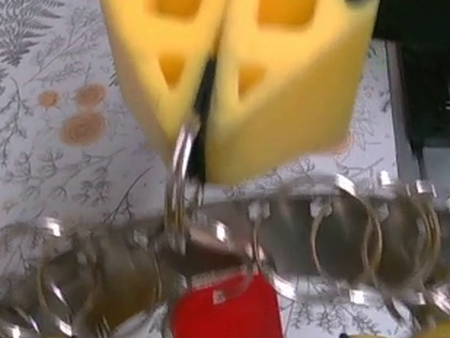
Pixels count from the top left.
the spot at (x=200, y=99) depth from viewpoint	9 cm
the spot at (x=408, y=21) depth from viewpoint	15 cm
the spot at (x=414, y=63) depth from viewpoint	48 cm
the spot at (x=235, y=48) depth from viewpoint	9 cm
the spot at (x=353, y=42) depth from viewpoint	10 cm
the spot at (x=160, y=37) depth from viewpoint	10 cm
